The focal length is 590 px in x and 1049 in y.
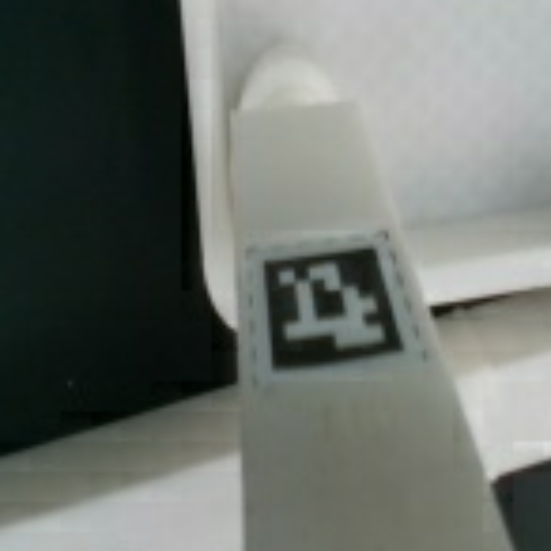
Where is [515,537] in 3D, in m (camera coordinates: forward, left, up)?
(0.209, -0.088, -0.054)

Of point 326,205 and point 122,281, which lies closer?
point 326,205

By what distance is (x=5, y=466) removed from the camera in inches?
7.90

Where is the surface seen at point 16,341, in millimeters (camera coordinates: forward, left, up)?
(197, 81, -12)

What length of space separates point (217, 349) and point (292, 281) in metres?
0.096

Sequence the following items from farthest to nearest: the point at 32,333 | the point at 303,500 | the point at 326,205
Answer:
the point at 32,333 > the point at 326,205 > the point at 303,500

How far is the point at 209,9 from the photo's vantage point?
0.169 m

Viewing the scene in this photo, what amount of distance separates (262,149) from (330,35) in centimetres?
5.3

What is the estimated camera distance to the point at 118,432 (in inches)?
7.79

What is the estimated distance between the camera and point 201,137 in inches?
6.77

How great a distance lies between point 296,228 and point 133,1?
0.287ft

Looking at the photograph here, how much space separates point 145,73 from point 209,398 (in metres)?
0.060

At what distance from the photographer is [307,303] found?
0.332ft

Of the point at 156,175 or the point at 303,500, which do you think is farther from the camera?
the point at 156,175

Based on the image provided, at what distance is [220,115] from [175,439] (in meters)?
0.058

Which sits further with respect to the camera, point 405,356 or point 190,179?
point 190,179

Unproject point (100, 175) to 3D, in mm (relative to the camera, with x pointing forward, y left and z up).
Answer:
(188, 53, 17)

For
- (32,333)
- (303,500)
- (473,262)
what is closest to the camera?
(303,500)

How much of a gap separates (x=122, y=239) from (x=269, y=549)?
130 mm

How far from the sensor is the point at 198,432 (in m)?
0.188

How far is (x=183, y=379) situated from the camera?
200mm

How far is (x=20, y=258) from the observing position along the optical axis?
0.193 m

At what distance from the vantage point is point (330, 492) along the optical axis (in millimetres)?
77
